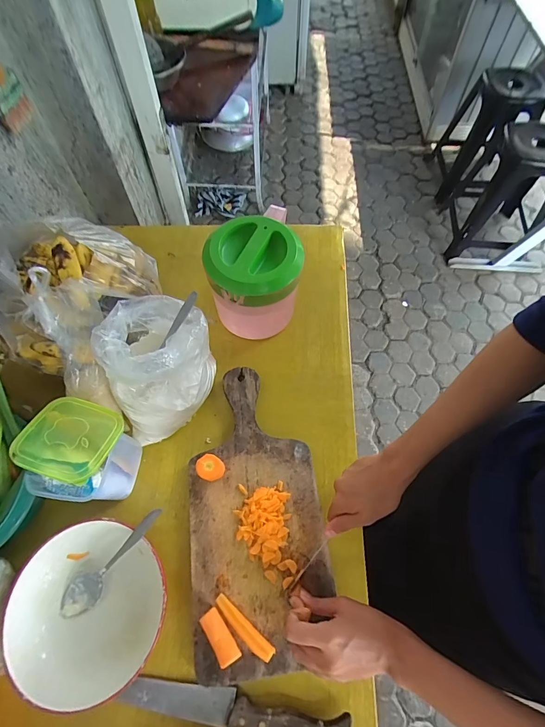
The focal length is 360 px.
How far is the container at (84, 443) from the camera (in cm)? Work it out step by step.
Endpoints: (9, 449), (142, 449)
Real size: about 16.7 cm
Apparent size = 142 - 9 = 133 px
Distance from the camera = focal length * real size / apparent size = 360 * 16.7 / 133 = 45.2 cm
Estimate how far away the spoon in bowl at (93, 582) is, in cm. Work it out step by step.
Endpoints: (150, 512), (74, 617)
Real size: about 15.3 cm
Apparent size = sqrt((150 - 74)^2 + (617 - 512)^2) = 130 px
Distance from the camera = focal length * real size / apparent size = 360 * 15.3 / 130 = 42.4 cm
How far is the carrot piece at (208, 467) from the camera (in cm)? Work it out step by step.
Endpoints: (195, 467), (225, 467)
Real size: about 3.9 cm
Apparent size = 225 - 195 = 30 px
Distance from the camera = focal length * real size / apparent size = 360 * 3.9 / 30 = 46.8 cm
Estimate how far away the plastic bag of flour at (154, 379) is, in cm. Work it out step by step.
Endpoints: (119, 300), (178, 430)
Real size: about 18.9 cm
Apparent size = sqrt((178 - 119)^2 + (430 - 300)^2) = 143 px
Distance from the camera = focal length * real size / apparent size = 360 * 18.9 / 143 = 47.6 cm
